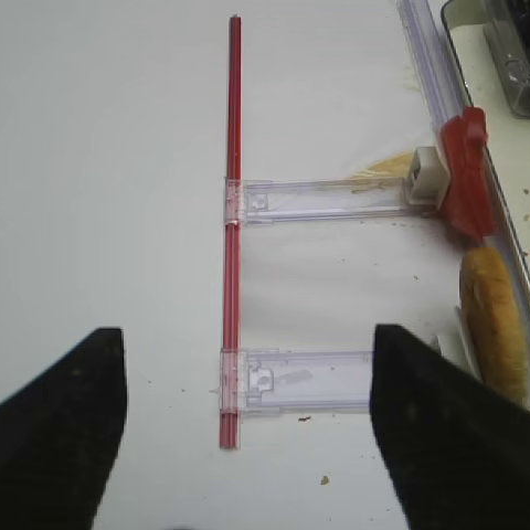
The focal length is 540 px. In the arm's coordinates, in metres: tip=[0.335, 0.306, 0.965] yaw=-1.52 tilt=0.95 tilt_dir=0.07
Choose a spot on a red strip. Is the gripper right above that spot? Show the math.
Red strip: at (231, 265)
Spot straight below the gripper: (258, 500)
Offset right in the image ≈ -0.014 m
Offset up in the image ≈ 0.149 m
Image right, in the arm's axes = (cos(yaw), sin(yaw)) = (cos(-1.52), sin(-1.52)) = (0.051, -0.999)
Image up, in the arm's axes = (-sin(yaw), cos(yaw)) = (0.999, 0.051)
Move = offset right * image right + offset up * image up = -0.014 * (0.051, -0.999) + 0.149 * (0.999, 0.051) = (0.148, 0.022) m
Target = tip + move = (0.335, 0.306) + (0.148, 0.022) = (0.483, 0.328) m
Length of the move = sqrt(0.148^2 + 0.022^2) = 0.150 m
Lined up (within 0.02 m)? 0.150 >= 0.02, so no
